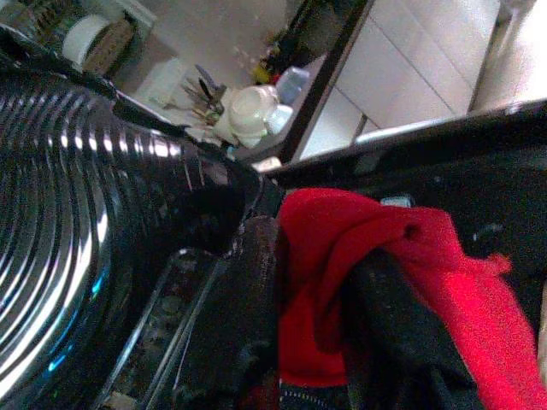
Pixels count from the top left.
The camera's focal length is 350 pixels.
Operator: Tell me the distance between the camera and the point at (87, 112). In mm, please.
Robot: The camera is 386 mm from the point at (87, 112).
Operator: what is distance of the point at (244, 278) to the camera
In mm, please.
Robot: I'd say 66 mm.
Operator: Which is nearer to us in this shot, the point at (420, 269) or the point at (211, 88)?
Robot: It's the point at (420, 269).
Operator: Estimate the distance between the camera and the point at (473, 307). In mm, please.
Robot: Roughly 82 mm from the viewpoint.
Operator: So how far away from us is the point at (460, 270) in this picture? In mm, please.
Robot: Approximately 81 mm.
